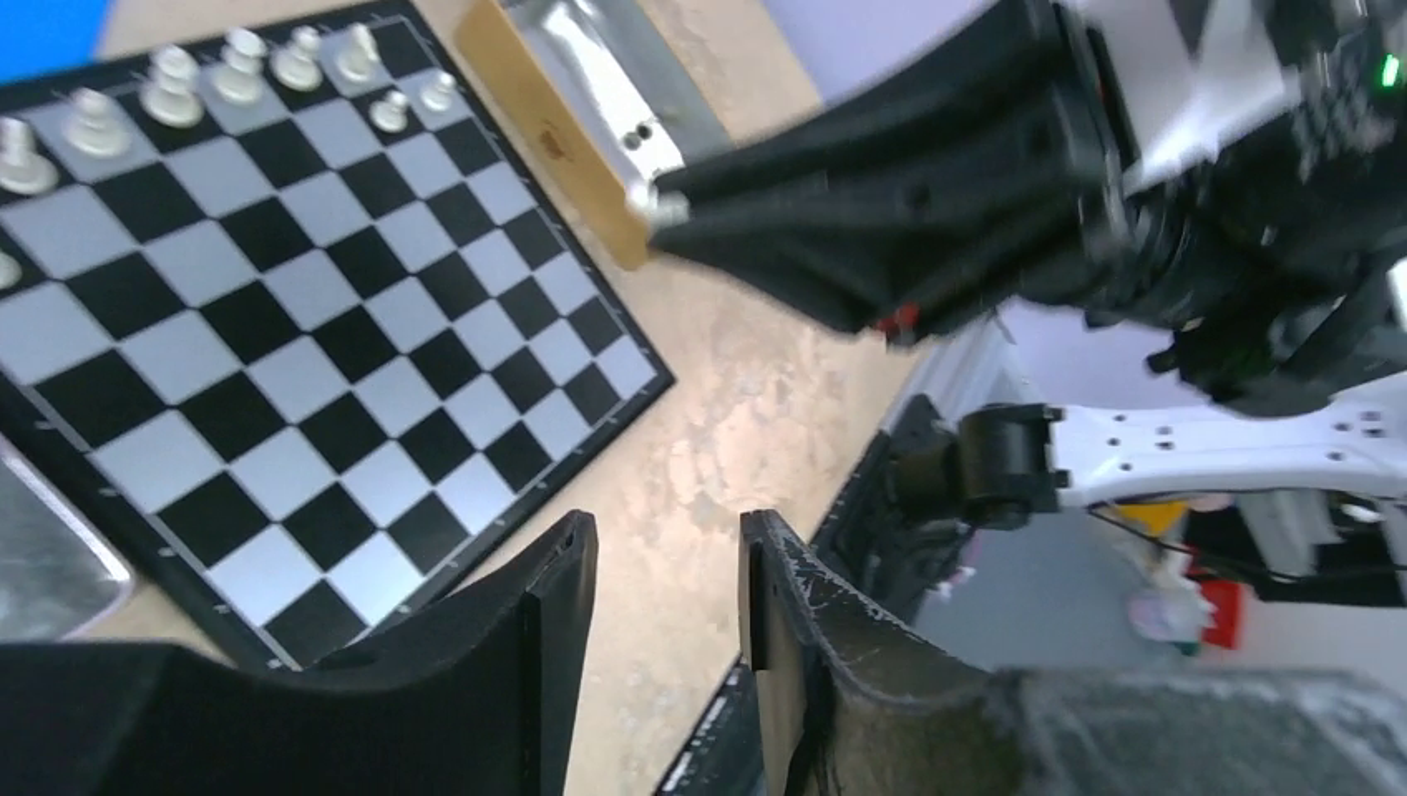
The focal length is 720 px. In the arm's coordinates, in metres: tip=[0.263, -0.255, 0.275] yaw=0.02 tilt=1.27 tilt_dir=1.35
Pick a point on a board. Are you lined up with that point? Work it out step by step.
Board: at (329, 357)
Spot straight below the gripper: (368, 600)
Offset right in the image ≈ -0.037 m
Offset up in the image ≈ 0.112 m
Image right, in the arm's axes = (cos(yaw), sin(yaw)) = (cos(0.02), sin(0.02)) = (1.000, 0.020)
Image up, in the arm's axes = (-sin(yaw), cos(yaw)) = (-0.020, 1.000)
Move = offset right × image right + offset up × image up = -0.037 × (1.000, 0.020) + 0.112 × (-0.020, 1.000) = (-0.039, 0.111) m
Target = tip + move = (0.263, -0.255) + (-0.039, 0.111) = (0.224, -0.144) m
Distance to move = √((-0.039)² + 0.111²) = 0.118 m
Lined up (within 0.02 m)? 0.118 ≥ 0.02, so no
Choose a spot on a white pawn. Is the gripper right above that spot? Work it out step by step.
White pawn: at (296, 58)
Spot straight below the gripper: (368, 600)
Offset right in the image ≈ -0.082 m
Offset up in the image ≈ 0.255 m
Image right, in the arm's axes = (cos(yaw), sin(yaw)) = (cos(0.02), sin(0.02)) = (1.000, 0.020)
Image up, in the arm's axes = (-sin(yaw), cos(yaw)) = (-0.020, 1.000)
Move = offset right × image right + offset up × image up = -0.082 × (1.000, 0.020) + 0.255 × (-0.020, 1.000) = (-0.087, 0.253) m
Target = tip + move = (0.263, -0.255) + (-0.087, 0.253) = (0.176, -0.002) m
Distance to move = √((-0.087)² + 0.253²) = 0.268 m
Lined up (within 0.02 m)? 0.268 ≥ 0.02, so no
